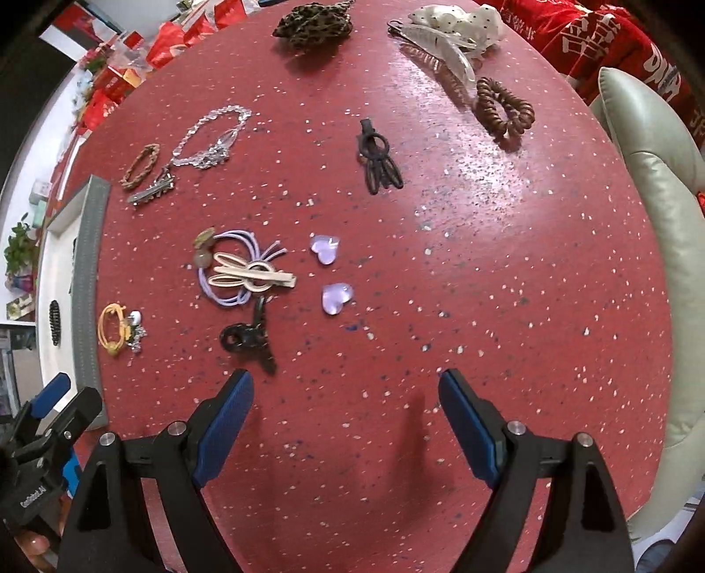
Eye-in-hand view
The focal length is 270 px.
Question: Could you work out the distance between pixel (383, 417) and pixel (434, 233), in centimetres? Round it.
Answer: Straight line: 11 centimetres.

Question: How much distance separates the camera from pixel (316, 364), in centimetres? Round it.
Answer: Maybe 15 centimetres.

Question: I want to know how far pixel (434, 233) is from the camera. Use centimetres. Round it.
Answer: The camera is 15 centimetres from pixel (434, 233).

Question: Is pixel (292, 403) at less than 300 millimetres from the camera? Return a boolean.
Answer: true

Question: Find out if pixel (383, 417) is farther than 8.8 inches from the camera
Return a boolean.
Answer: false

